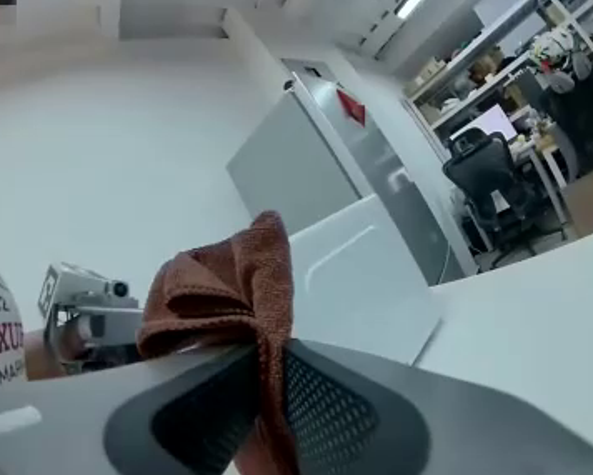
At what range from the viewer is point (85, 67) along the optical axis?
1012 mm

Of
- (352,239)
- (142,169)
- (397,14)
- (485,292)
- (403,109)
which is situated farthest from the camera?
(403,109)

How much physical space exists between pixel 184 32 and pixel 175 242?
1.79 m

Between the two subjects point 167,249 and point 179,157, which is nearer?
point 167,249

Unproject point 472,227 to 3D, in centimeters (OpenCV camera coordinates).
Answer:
(176.6, -7.3, 226.9)

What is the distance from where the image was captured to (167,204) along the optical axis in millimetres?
1069

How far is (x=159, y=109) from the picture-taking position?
1.19 metres

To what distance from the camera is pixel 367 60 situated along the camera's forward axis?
110.61 inches

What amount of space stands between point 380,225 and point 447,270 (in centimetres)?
74.4

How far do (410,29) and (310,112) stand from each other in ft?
10.91

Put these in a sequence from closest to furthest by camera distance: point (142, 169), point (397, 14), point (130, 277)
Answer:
point (130, 277) → point (142, 169) → point (397, 14)

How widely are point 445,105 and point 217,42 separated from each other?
8.385 feet

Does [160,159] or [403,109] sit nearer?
[160,159]

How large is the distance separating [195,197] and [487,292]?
1.16 meters

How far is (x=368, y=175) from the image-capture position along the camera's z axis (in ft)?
2.45

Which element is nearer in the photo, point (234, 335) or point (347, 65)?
point (234, 335)

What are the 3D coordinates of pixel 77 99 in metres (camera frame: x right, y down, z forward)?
(-1.184, -0.732, 0.954)

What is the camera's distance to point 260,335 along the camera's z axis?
100 mm

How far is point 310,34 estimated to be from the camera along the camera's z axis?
73.43 inches

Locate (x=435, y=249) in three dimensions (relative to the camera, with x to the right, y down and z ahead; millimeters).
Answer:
(544, 52, 928)

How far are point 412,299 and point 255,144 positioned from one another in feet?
2.72

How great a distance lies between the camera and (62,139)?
87.7cm

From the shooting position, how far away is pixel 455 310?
41.4 cm
